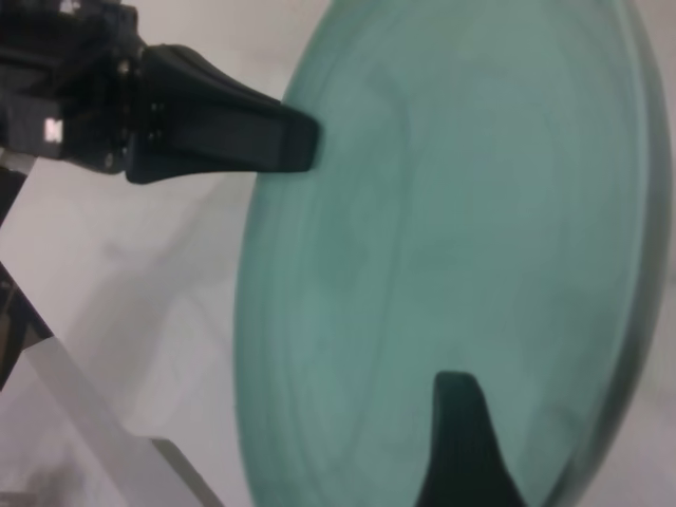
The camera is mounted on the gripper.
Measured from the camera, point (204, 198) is 53.1 centimetres away.
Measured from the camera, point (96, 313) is 57.5 centimetres away.
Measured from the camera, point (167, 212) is 55.7 centimetres away.
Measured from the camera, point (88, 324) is 57.7 centimetres away.
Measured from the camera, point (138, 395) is 49.9 centimetres away.
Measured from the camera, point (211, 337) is 46.8 centimetres away.
